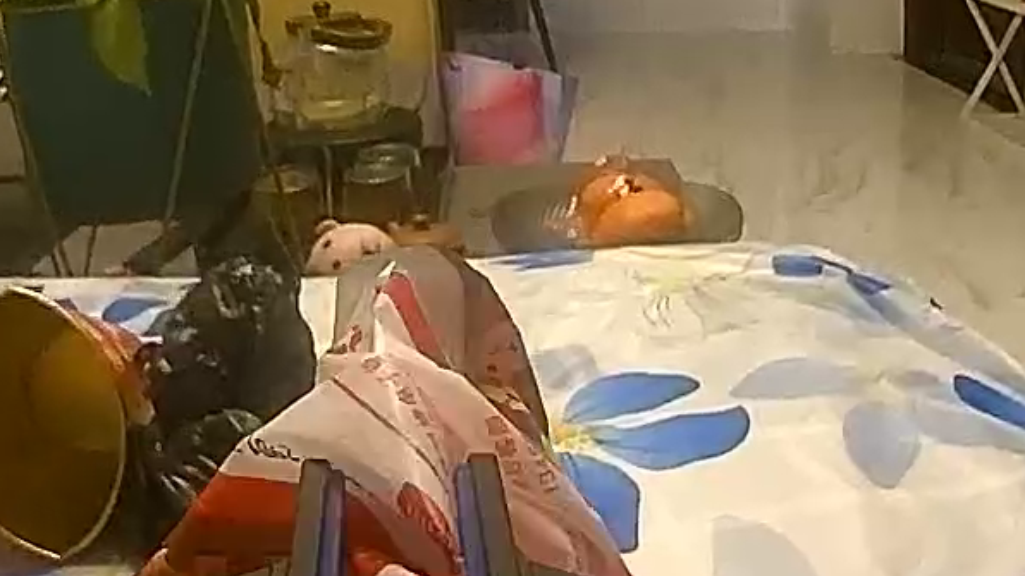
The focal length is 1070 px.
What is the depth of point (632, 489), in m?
0.284
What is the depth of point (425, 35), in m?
2.194
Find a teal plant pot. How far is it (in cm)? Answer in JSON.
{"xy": [102, 143], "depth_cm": 68.3}
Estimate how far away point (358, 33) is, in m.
1.121
